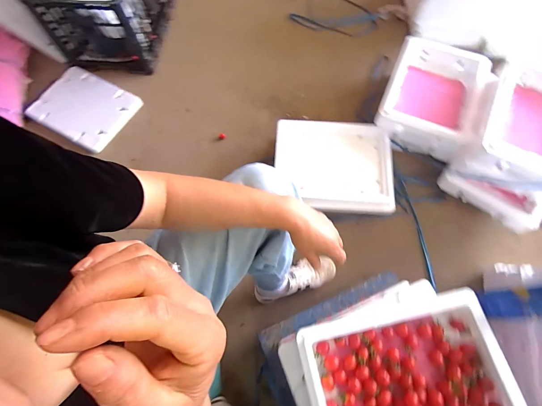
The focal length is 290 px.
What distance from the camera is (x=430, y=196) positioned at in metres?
0.942

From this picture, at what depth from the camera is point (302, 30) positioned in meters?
1.263

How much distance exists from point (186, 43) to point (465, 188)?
1229 mm

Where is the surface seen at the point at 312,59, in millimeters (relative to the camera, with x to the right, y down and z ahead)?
(174, -596, 1200)

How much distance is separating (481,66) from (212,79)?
3.044 feet

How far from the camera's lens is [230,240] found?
48.5 cm

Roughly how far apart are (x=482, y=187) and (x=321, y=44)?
0.842 meters

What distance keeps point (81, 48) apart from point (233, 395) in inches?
52.08

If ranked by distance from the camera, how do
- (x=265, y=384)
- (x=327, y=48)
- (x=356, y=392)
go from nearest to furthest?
1. (x=356, y=392)
2. (x=265, y=384)
3. (x=327, y=48)

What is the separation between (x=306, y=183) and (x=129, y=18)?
84.9cm

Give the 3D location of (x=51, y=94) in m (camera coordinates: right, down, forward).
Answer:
(-0.865, -0.428, 1.136)

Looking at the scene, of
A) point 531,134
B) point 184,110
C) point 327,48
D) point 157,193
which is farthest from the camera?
point 327,48

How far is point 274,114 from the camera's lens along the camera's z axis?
108.0cm

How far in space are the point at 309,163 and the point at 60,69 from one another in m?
1.115

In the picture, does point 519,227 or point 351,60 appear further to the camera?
point 351,60

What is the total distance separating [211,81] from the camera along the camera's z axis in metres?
1.123

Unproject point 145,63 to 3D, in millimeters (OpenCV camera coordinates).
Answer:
(-491, -545, 1126)

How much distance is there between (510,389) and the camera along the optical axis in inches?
18.96

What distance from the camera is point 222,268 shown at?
0.503 meters

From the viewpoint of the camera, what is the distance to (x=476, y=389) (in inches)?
20.35

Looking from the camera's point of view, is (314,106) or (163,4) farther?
(163,4)

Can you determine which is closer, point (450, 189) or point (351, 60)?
point (450, 189)

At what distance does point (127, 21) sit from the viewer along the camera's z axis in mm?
989
